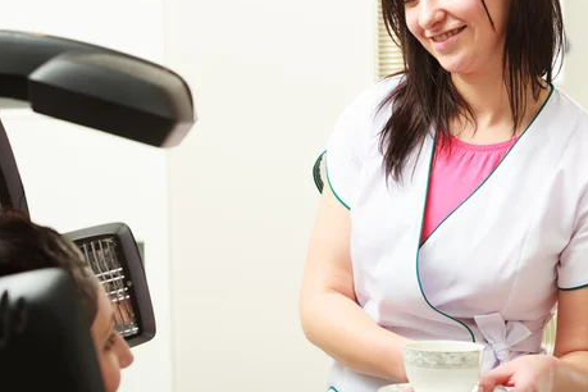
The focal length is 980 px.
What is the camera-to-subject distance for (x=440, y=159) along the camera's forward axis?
4.67ft

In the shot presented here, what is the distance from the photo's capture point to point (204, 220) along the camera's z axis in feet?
8.66

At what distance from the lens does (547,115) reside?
1.38 meters

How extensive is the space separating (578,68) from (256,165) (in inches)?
34.4

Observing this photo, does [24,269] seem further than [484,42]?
No

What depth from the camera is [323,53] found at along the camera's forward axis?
2465mm

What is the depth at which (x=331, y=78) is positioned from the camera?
2.46 metres

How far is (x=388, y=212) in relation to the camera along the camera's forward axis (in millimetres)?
1384

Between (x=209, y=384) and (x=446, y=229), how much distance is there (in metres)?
1.48

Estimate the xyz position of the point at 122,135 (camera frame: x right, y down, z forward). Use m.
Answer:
(-0.10, -0.04, 0.59)

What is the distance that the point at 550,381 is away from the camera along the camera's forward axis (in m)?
1.20

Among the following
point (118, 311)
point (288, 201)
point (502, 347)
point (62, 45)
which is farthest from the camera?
point (288, 201)

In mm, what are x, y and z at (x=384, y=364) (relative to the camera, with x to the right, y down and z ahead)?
(121, 225, 1296)

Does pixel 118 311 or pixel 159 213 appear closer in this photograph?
pixel 118 311

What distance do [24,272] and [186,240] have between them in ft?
6.65

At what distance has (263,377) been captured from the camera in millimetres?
2619

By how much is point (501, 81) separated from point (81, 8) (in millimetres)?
1610

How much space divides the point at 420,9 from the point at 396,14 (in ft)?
0.41

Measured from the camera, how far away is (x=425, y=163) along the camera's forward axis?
55.4 inches

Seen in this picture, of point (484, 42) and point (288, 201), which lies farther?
point (288, 201)

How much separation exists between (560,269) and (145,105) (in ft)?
2.92

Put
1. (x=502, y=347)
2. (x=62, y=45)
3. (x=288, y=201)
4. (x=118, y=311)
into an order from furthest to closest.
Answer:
(x=288, y=201) → (x=502, y=347) → (x=118, y=311) → (x=62, y=45)

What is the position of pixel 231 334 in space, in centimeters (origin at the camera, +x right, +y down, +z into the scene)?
(-17, 38, 265)
